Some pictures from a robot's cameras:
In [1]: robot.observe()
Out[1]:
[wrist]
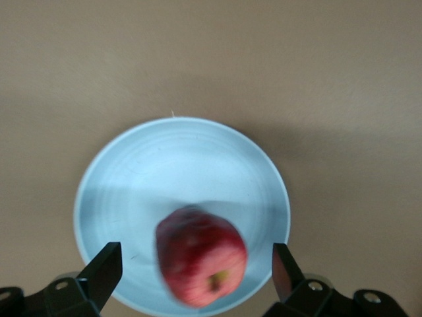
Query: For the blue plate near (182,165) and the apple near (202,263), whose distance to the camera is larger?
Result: The blue plate.
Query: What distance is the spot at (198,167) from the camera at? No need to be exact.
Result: Roughly 10 inches.
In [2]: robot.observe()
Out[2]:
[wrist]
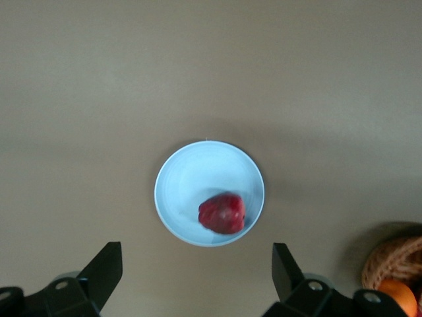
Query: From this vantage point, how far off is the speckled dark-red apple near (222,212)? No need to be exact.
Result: Roughly 17 inches.
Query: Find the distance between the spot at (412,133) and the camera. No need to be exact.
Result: Roughly 19 inches.
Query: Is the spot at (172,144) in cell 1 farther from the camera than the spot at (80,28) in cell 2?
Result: Nope.
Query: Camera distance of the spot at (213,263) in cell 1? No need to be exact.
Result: Roughly 8 inches.
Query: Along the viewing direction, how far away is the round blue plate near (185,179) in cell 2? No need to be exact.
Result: Roughly 19 inches.
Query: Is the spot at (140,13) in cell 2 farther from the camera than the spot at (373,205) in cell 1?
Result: Yep.
